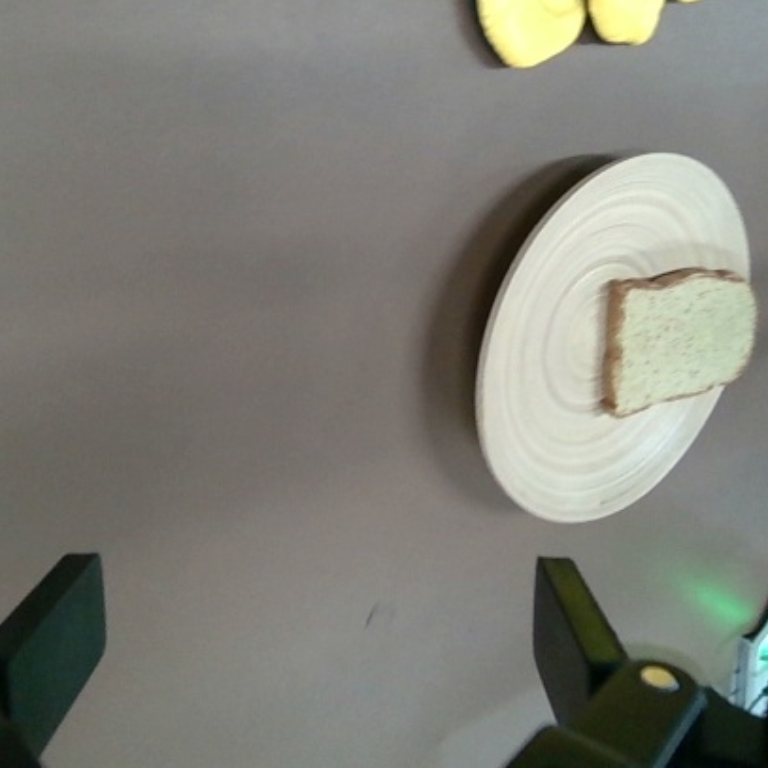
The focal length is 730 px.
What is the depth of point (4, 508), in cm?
39.1
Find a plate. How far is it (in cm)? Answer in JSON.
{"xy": [557, 374], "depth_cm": 58.1}
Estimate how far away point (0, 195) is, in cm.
34.9
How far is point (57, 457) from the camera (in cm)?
39.9
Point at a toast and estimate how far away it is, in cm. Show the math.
Position in the image: (678, 340)
Edge pixels: (677, 270), (677, 399)
Span in pixels = 399 − 270 = 129 px
Real span ≈ 11.2 cm
Distance from the camera = focal length × real span ÷ span in pixels = 730 × 11.2 ÷ 129 = 63.4 cm
